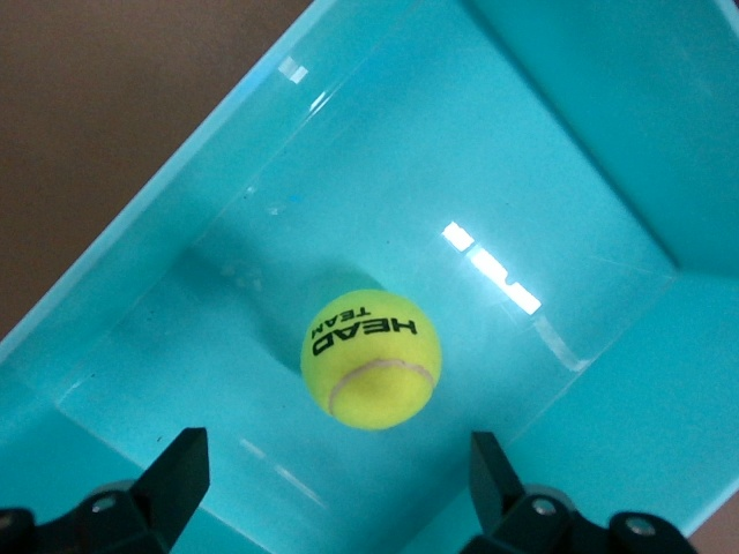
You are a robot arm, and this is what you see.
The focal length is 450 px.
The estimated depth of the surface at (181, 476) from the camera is 0.13 m.
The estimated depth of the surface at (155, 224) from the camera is 0.15 m.
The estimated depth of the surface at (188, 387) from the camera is 0.24 m.
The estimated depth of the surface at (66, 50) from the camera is 0.20 m.
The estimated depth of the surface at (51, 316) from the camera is 0.13 m.
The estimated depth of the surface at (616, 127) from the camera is 0.22 m.
